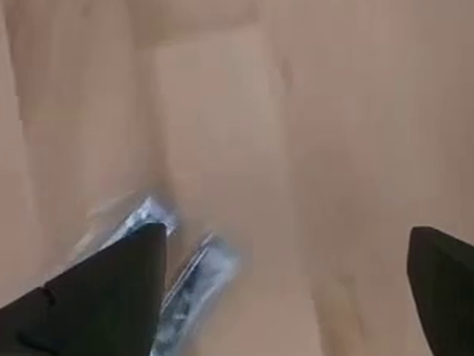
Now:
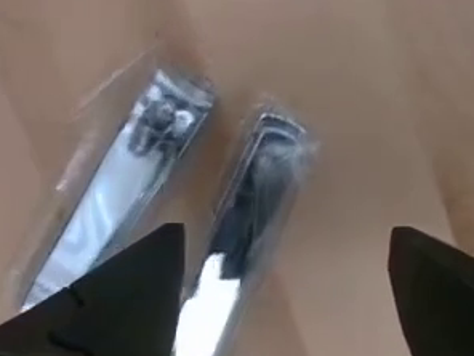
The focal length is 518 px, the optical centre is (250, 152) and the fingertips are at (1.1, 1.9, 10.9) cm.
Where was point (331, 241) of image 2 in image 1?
[242, 329]
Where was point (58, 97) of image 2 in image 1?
[72, 206]
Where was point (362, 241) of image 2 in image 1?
[263, 333]
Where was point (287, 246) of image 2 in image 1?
[211, 331]
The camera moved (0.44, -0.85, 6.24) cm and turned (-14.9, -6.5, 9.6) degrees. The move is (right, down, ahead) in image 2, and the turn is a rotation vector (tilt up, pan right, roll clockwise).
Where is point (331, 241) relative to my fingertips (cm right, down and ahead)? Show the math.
Same point in image 1: (242, 329)
Lens distortion: small
Without the rotation = (242, 329) rotated by (14.9, 6.5, -9.6) degrees = (317, 183)
Disparity in y = 183 - 241 = -58 px
Pixels from centre = 183 - 152 = 31 px
Depth = (focal length * move down - pixels from centre * move ahead) / disparity = (518 * (-0.85) - 31 * 6.24) / (-58) = (-440.3 - 193.44) / (-58) = -633.74 / (-58) = 10.9 cm
Right of the camera = (x - centre x) * depth / focal length = (331 - 250) * 10.9 / 518 = 1.7 cm
Down from the camera = (y - centre y) * depth / focal length = (241 - 152) * 10.9 / 518 = 1.9 cm
From the fingertips = (right, down, depth) - fingertips = (1.7, 1.9, 10.9) - (1.1, 1.9, 10.9) = (0.6, 0.0, 0.0) cm
Is that point where the fingertips would close? yes
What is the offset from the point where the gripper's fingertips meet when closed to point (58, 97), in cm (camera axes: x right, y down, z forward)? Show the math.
Same point in image 1: (72, 206)
Lens distortion: small
Without the rotation = (72, 206) rotated by (14.9, 6.5, -9.6) degrees = (135, 95)
Disparity in x = 135 - 58 = 77 px
Pixels from centre = 135 - 250 = -115 px
Depth = (focal length * move right - pixels from centre * move ahead) / disparity = (518 * 0.44 - (-115) * 6.24) / 77 = (227.92 - (-717.6)) / 77 = 945.52 / 77 = 12.3 cm
Right of the camera = (x - centre x) * depth / focal length = (58 - 250) * 12.3 / 518 = -4.6 cm
Down from the camera = (y - centre y) * depth / focal length = (97 - 152) * 12.3 / 518 = -1.3 cm
From the fingertips = (right, down, depth) - fingertips = (-4.6, -1.3, 12.3) - (1.1, 1.9, 10.9) = (-5.7, -3.2, 1.4) cm
Is that point where the fingertips would close? no
